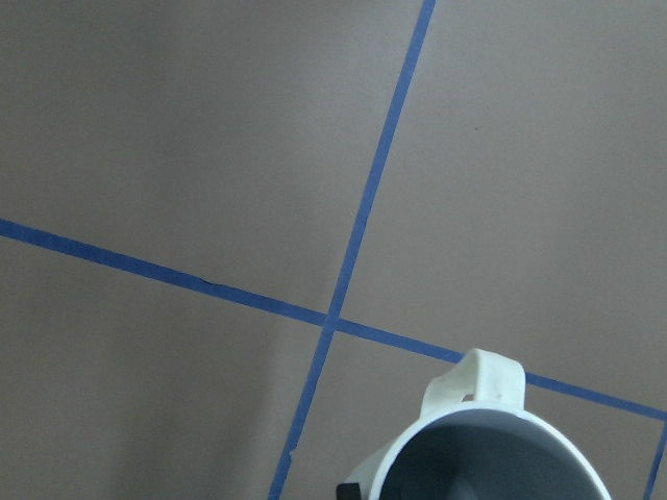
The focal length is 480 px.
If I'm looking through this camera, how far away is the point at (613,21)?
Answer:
From the lens, the point at (613,21) is about 44.0 centimetres away.
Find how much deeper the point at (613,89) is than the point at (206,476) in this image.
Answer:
Along the optical axis, the point at (613,89) lies beyond the point at (206,476) by 9.8 centimetres.
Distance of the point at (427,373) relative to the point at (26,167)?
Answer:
Measured point to point, the point at (26,167) and the point at (427,373) are 32.5 centimetres apart.
